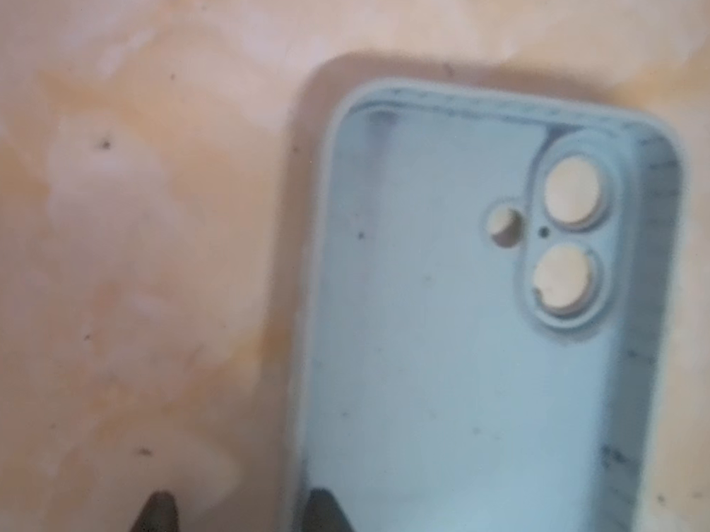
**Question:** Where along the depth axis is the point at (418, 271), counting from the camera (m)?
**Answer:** around 0.106 m

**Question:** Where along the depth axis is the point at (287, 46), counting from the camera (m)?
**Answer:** around 0.093 m

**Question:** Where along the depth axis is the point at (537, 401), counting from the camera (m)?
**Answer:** around 0.118 m

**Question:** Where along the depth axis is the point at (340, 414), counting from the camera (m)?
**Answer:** around 0.103 m

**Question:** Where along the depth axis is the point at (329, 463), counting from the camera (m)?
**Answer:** around 0.103 m

